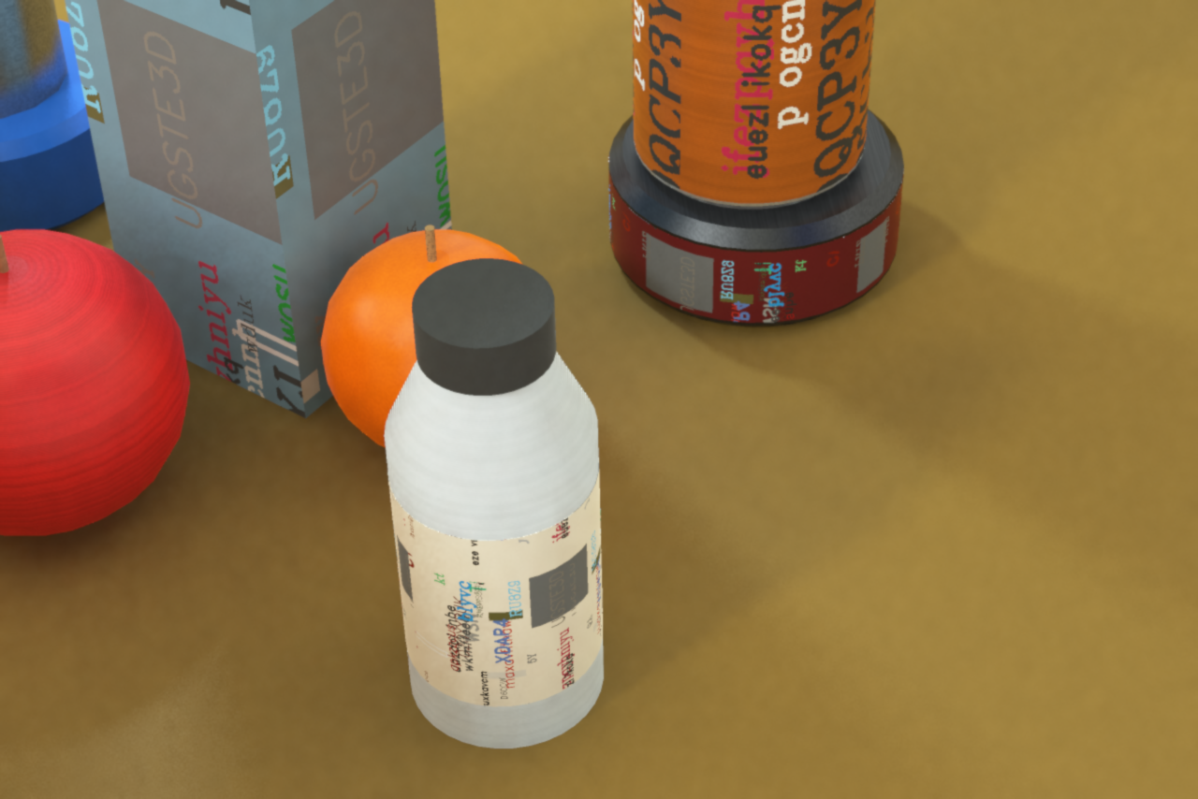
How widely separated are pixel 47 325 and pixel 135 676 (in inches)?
3.46

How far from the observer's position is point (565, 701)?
0.540m

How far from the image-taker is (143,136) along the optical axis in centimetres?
60.1

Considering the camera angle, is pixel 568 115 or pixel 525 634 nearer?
pixel 525 634

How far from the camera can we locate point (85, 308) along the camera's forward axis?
0.562 metres

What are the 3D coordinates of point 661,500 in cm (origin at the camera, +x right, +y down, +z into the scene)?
(1.6, 2.6, 60.6)

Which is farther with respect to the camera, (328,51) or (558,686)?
(328,51)

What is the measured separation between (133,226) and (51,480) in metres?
0.095

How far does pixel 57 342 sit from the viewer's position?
1.819 feet

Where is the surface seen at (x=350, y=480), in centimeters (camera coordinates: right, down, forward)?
(-6.6, 2.1, 61.3)

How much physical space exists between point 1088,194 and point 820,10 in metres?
0.144

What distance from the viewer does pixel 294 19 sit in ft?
1.839

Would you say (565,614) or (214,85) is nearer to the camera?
(565,614)

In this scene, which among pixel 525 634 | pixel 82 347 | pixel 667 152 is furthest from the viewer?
pixel 667 152

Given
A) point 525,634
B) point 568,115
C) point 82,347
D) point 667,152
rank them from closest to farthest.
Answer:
point 525,634 → point 82,347 → point 667,152 → point 568,115

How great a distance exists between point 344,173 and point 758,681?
0.560 feet

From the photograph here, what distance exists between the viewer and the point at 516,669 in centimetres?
52.6

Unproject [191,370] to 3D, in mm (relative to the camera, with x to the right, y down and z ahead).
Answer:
(-114, -8, 648)

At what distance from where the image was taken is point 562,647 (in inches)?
20.78

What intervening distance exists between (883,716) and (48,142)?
0.302m

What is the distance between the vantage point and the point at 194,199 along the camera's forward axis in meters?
0.604

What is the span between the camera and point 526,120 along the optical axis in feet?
2.420
